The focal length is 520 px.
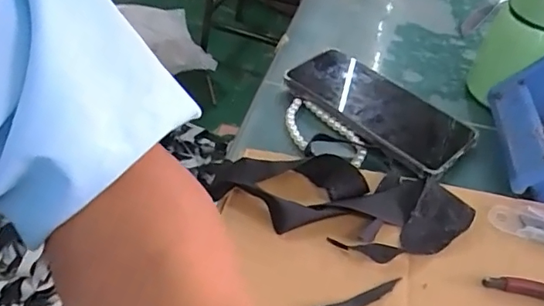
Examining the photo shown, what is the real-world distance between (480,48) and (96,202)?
1.537ft

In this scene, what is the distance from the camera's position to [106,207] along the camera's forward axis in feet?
0.73

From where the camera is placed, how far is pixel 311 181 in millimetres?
376

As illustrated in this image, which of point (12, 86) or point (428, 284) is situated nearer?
point (12, 86)

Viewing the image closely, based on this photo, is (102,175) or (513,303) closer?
(102,175)

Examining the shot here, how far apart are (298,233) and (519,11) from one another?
27.6 centimetres

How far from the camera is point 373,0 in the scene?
0.64 meters

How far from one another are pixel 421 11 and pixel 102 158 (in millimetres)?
551

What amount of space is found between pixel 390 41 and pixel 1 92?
47.3 centimetres

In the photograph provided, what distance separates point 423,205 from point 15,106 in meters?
0.26

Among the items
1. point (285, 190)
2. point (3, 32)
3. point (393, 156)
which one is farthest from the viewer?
point (393, 156)

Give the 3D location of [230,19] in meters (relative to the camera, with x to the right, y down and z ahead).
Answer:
(-0.190, -0.614, 2.374)

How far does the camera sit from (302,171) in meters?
0.38

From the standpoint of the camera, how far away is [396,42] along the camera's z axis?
1.894 feet

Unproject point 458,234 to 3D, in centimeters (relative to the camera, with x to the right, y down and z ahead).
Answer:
(12.6, 5.5, 34.7)

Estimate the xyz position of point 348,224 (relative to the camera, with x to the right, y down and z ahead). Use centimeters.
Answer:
(5.3, 4.9, 35.5)

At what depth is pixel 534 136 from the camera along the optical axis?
40.1cm

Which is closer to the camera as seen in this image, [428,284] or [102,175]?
[102,175]

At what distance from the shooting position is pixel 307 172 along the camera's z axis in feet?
1.24

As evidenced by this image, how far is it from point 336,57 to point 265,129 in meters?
0.11

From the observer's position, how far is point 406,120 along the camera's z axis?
446mm

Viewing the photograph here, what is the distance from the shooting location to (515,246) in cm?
35.1

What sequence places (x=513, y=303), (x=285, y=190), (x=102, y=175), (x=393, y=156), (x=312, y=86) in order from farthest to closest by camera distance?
1. (x=312, y=86)
2. (x=393, y=156)
3. (x=285, y=190)
4. (x=513, y=303)
5. (x=102, y=175)
